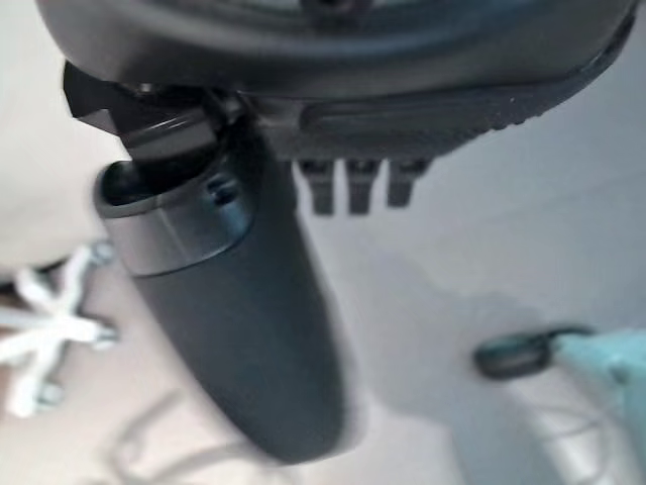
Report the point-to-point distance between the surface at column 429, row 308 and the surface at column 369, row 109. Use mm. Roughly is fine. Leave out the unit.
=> 546
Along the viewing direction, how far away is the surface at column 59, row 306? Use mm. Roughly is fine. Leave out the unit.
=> 865
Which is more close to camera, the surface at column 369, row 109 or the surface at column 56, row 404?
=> surface at column 369, row 109
